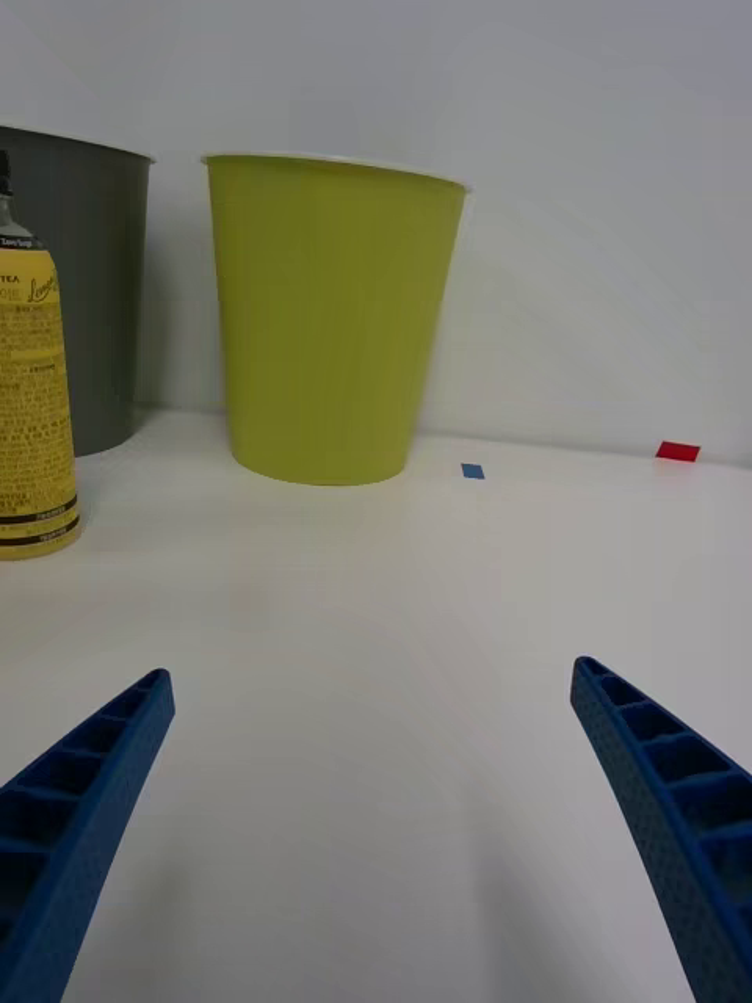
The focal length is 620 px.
**Question:** What's the actual width across the light green bin at column 334, row 315?
**Answer:** 16.9 centimetres.

**Question:** Based on this photo, what's the distance between the light green bin at column 334, row 315 and the yellow bottle at column 32, row 408?
**Answer:** 20.6 centimetres.

**Question:** The yellow bottle or the light green bin at column 334, row 315: which one is nearer the camera?
**Answer:** The yellow bottle.

**Question:** How far away from the viewer does the gray bin at column 79, row 281 sit?
**Answer:** 43.9 centimetres.

